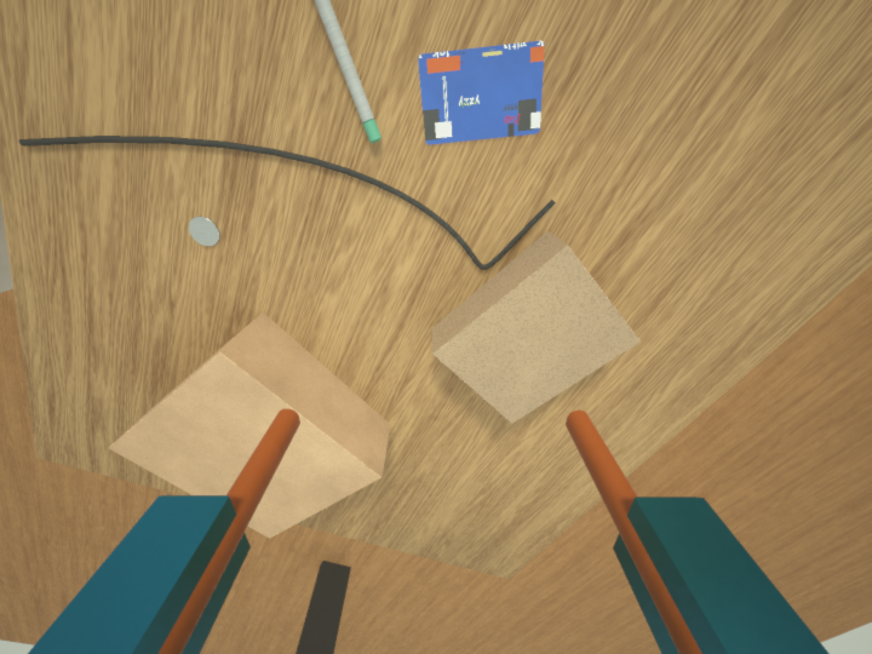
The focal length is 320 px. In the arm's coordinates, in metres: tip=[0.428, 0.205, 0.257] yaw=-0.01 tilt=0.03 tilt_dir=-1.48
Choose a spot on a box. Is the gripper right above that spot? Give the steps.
Box: at (532, 330)
Spot straight below the gripper: (433, 266)
Gap right in the image: about 0.081 m
Gap up in the image: about -0.037 m
Image right, in the arm's axes = (cos(yaw), sin(yaw)) = (cos(-0.01), sin(-0.01)) = (1.000, -0.010)
Image up, in the arm's axes = (-sin(yaw), cos(yaw)) = (0.010, 1.000)
Move = gap right * image right + gap up * image up = 0.081 * (1.000, -0.010) + (-0.037) * (0.010, 1.000) = (0.081, -0.038) m
Target = tip + move = (0.428, 0.205) + (0.081, -0.038) = (0.509, 0.167) m
Length of the move = sqrt(0.081^2 + (-0.038)^2) = 0.089 m
Lined up (within 0.02 m)? 0.089 >= 0.02, so no
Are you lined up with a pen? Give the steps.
Pen: at (348, 68)
Spot straight below the gripper: (433, 266)
Gap right in the image: about -0.058 m
Gap up in the image: about 0.139 m
Image right, in the arm's axes = (cos(yaw), sin(yaw)) = (cos(-0.01), sin(-0.01)) = (1.000, -0.010)
Image up, in the arm's axes = (-sin(yaw), cos(yaw)) = (0.010, 1.000)
Move = gap right * image right + gap up * image up = -0.058 * (1.000, -0.010) + 0.139 * (0.010, 1.000) = (-0.057, 0.140) m
Target = tip + move = (0.428, 0.205) + (-0.057, 0.140) = (0.371, 0.345) m
Length of the move = sqrt((-0.057)^2 + 0.140^2) = 0.151 m
Lined up (within 0.02 m)? 0.151 >= 0.02, so no
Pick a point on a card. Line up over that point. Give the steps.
Card: at (482, 92)
Spot straight below the gripper: (433, 266)
Gap right in the image: about 0.034 m
Gap up in the image: about 0.128 m
Image right, in the arm's axes = (cos(yaw), sin(yaw)) = (cos(-0.01), sin(-0.01)) = (1.000, -0.010)
Image up, in the arm's axes = (-sin(yaw), cos(yaw)) = (0.010, 1.000)
Move = gap right * image right + gap up * image up = 0.034 * (1.000, -0.010) + 0.128 * (0.010, 1.000) = (0.035, 0.128) m
Target = tip + move = (0.428, 0.205) + (0.035, 0.128) = (0.463, 0.333) m
Length of the move = sqrt(0.035^2 + 0.128^2) = 0.133 m
Lined up before moving (within 0.02 m)? 0.133 >= 0.02, so no
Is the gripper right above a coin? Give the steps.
Coin: at (204, 231)
Spot straight below the gripper: (433, 266)
Gap right in the image: about -0.195 m
Gap up in the image: about 0.029 m
Image right, in the arm's axes = (cos(yaw), sin(yaw)) = (cos(-0.01), sin(-0.01)) = (1.000, -0.010)
Image up, in the arm's axes = (-sin(yaw), cos(yaw)) = (0.010, 1.000)
Move = gap right * image right + gap up * image up = -0.195 * (1.000, -0.010) + 0.029 * (0.010, 1.000) = (-0.195, 0.031) m
Target = tip + move = (0.428, 0.205) + (-0.195, 0.031) = (0.233, 0.236) m
Length of the move = sqrt((-0.195)^2 + 0.031^2) = 0.197 m
Lined up (within 0.02 m)? 0.197 >= 0.02, so no
